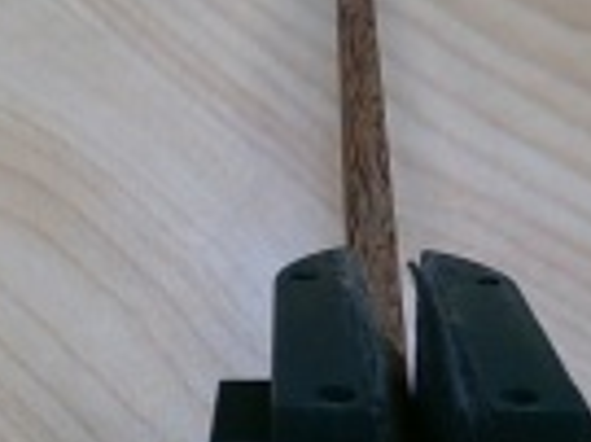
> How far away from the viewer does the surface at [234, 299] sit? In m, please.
0.155
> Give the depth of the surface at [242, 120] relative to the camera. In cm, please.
17.9
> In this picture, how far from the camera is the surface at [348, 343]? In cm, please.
8.9
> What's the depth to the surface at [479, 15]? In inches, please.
7.9
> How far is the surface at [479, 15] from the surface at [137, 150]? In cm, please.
7.7
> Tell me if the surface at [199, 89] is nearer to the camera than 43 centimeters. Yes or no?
Yes.
